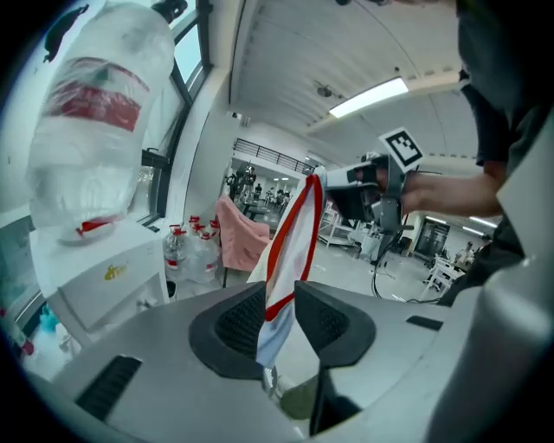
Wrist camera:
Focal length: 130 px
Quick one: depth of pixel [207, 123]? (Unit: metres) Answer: 1.268 metres.
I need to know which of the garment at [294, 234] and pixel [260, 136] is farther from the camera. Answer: Pixel [260, 136].
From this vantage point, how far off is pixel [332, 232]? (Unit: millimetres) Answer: 3451 millimetres.
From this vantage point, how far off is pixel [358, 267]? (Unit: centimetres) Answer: 255.4 centimetres.
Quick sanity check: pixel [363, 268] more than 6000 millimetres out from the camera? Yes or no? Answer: No.
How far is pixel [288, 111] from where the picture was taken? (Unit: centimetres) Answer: 231.2 centimetres.
